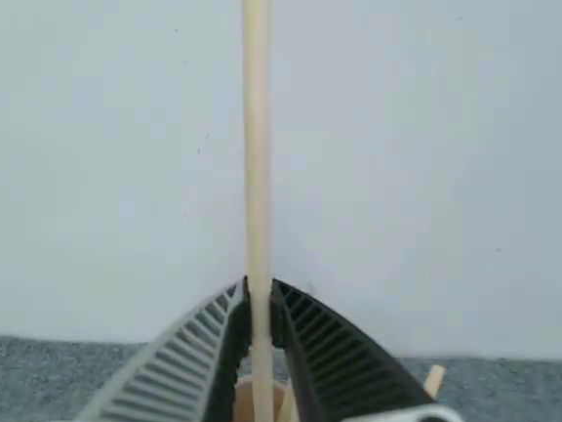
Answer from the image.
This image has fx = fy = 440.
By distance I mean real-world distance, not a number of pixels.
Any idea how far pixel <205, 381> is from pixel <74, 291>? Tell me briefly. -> Pixel <205, 381> and pixel <74, 291> are 30.8 cm apart.
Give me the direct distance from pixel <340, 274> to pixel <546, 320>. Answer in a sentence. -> A string stretched from pixel <340, 274> to pixel <546, 320> would measure 24.2 cm.
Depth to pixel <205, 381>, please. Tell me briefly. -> The z-distance from the camera to pixel <205, 381> is 8.7 cm.
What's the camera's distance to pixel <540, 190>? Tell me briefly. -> In camera coordinates, pixel <540, 190> has a depth of 36.4 cm.
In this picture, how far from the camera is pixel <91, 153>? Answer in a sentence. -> Relative to the camera, pixel <91, 153> sits at a depth of 30.0 cm.
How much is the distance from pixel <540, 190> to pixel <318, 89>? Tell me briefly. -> The distance from pixel <540, 190> to pixel <318, 89> is 21.2 cm.
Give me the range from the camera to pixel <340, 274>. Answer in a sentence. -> Seen from the camera, pixel <340, 274> lies at a depth of 38.3 cm.
